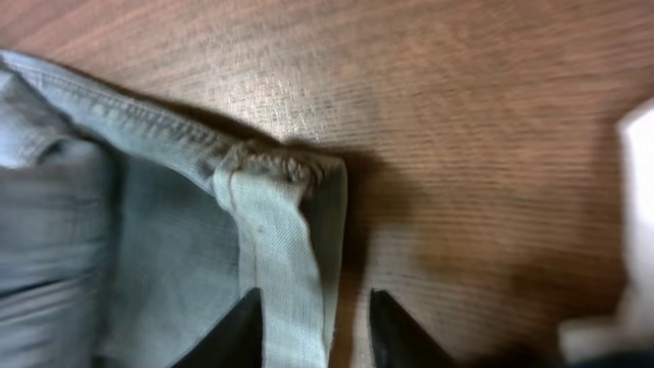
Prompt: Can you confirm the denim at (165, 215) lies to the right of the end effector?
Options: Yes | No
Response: No

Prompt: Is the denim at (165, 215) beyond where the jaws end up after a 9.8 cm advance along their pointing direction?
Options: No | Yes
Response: No

